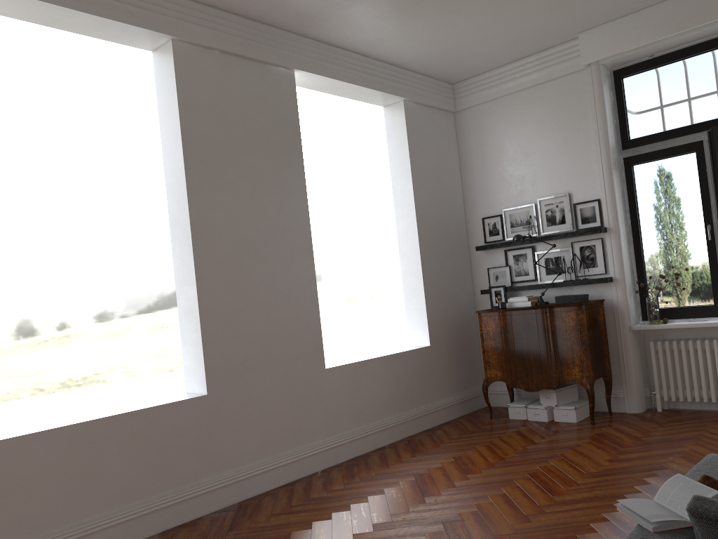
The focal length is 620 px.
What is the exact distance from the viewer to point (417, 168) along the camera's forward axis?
707 cm

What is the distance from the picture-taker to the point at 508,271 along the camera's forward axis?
7283 mm

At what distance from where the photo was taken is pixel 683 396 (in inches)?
246

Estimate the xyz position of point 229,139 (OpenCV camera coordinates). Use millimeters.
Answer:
(-1074, -1193, 5162)

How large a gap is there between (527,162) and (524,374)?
2417mm

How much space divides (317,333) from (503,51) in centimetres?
374

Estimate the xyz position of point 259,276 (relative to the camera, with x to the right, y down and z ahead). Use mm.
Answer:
(-839, -53, 5257)

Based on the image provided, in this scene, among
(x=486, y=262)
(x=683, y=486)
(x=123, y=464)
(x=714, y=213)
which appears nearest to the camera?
(x=683, y=486)

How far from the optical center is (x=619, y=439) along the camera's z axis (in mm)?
5506

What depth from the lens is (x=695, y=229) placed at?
20.4 ft

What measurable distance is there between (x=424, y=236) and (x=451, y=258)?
0.55 meters

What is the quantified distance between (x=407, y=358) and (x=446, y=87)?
3383mm

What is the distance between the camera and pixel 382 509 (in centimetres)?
437

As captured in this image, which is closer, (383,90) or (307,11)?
(307,11)

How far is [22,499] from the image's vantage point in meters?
3.77

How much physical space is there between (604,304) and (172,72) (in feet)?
15.8

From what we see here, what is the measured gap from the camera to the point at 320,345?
18.7ft

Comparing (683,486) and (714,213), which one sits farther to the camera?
(714,213)

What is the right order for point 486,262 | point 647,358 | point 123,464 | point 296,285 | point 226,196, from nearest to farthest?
point 123,464, point 226,196, point 296,285, point 647,358, point 486,262

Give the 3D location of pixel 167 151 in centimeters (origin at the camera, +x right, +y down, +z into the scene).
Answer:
(-153, -105, 496)

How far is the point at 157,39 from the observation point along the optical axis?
4834 millimetres

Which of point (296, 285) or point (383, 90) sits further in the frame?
point (383, 90)

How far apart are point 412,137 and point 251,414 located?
3678mm
